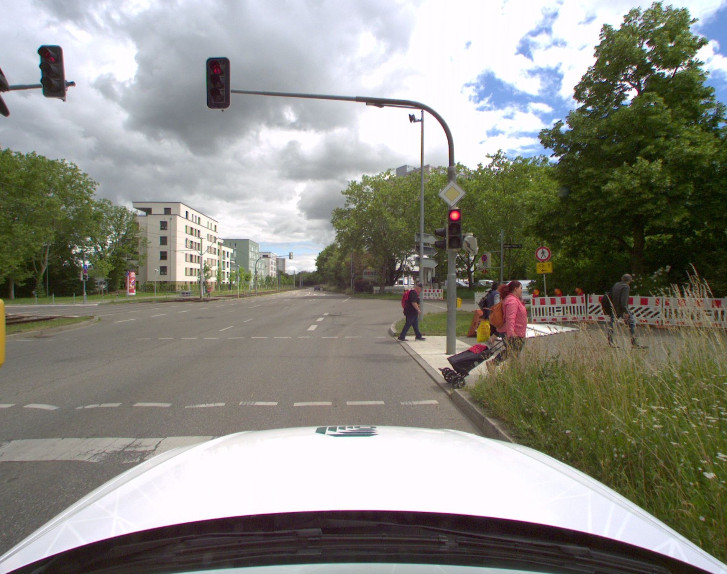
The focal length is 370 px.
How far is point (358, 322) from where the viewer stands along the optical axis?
1475cm

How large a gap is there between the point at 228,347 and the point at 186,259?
73.7 m

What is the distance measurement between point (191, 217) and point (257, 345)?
253ft

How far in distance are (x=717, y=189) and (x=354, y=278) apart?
133 feet

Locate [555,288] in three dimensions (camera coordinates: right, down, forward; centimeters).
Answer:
(920, 6, 1865)

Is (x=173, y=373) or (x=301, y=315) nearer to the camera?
(x=173, y=373)

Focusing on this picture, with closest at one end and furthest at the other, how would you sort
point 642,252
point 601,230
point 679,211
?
point 679,211, point 601,230, point 642,252

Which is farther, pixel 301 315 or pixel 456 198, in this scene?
pixel 301 315

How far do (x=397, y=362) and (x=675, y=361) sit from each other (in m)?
4.56

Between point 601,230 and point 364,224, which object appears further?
point 364,224

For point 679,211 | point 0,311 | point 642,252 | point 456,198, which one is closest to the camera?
point 0,311

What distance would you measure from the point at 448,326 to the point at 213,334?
755 cm

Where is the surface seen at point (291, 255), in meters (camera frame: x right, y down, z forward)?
(-10.50, -4.50, 52.66)

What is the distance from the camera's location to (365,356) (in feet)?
26.3

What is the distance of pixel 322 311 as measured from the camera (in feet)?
71.3

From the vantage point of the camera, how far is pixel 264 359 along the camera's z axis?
7729 mm

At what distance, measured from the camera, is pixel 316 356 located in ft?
26.5

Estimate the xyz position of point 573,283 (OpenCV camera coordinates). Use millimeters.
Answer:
(10065, -148, 18624)

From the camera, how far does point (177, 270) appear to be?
69.9 meters

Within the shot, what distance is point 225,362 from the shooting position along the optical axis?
7384 mm

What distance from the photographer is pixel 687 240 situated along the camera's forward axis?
17354mm

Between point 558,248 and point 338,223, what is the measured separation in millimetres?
24626

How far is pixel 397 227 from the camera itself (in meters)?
39.5
